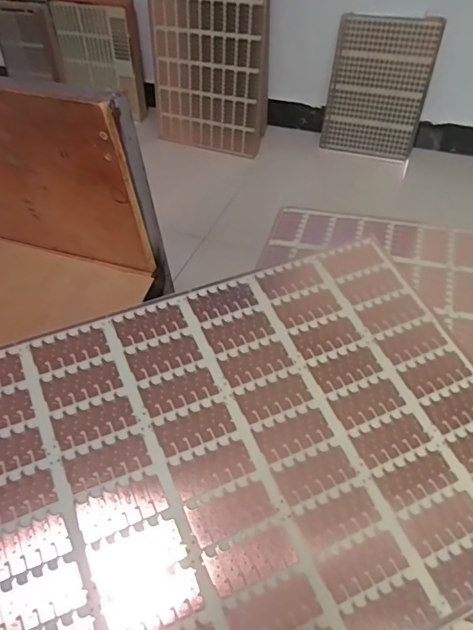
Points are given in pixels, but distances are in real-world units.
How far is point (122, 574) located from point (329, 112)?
1.55 meters

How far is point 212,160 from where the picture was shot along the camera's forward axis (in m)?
1.70

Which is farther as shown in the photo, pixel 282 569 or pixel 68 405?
pixel 68 405

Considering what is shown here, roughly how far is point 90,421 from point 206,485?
0.427ft

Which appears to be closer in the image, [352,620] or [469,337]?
[352,620]

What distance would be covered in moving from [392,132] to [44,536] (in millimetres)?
1564

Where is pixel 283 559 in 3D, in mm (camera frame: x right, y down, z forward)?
(41, 216, 389)

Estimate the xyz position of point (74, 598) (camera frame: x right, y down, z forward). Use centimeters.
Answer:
(-13.3, 23.3, 35.6)

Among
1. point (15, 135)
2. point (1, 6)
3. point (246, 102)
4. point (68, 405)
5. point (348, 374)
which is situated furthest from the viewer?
point (1, 6)

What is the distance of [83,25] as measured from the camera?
1.68 metres

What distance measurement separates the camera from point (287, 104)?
1734mm

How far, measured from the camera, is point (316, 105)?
1700 mm

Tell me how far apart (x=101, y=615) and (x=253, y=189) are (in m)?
1.38

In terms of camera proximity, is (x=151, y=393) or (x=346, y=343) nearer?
(x=151, y=393)

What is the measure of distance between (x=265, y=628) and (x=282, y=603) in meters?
0.02

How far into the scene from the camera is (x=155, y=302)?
526 millimetres

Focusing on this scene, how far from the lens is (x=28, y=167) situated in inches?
26.73

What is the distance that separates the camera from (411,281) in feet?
2.05

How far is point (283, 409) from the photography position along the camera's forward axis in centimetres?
46.8

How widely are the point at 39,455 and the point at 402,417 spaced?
36.1 centimetres

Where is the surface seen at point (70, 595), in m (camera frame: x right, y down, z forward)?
(-0.137, 0.231, 0.357)

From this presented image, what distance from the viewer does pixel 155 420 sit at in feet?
1.47

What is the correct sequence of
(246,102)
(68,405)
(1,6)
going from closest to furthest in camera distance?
(68,405) < (246,102) < (1,6)
